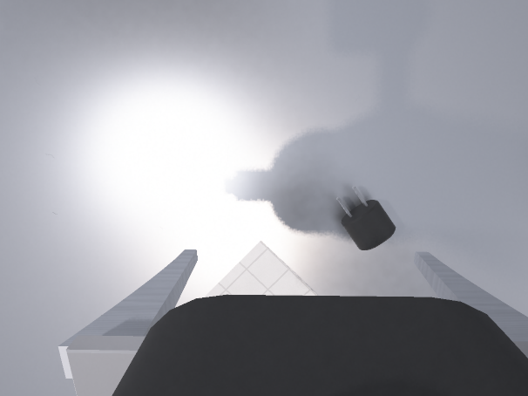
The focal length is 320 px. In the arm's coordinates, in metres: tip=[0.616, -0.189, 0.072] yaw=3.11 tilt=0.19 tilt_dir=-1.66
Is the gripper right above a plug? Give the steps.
Plug: pixel (367, 223)
Where the gripper would land: (296, 220)
Error right in the image: about 0.044 m
Error up in the image: about 0.003 m
Image right, in the arm's axes = (cos(yaw), sin(yaw)) = (cos(3.11), sin(3.11)) = (-1.000, 0.032)
Image up, in the arm's axes = (-sin(yaw), cos(yaw)) = (-0.032, -1.000)
Move = error right * image right + error up * image up = 0.044 * (-1.000, 0.032) + 0.003 * (-0.032, -1.000) = (-0.044, -0.002) m
Goal = tip + move = (0.616, -0.189) + (-0.044, -0.002) = (0.572, -0.191) m
Length of the move = sqrt((-0.044)^2 + (-0.002)^2) = 0.044 m
Lined up (within 0.02 m)? 0.044 >= 0.02, so no
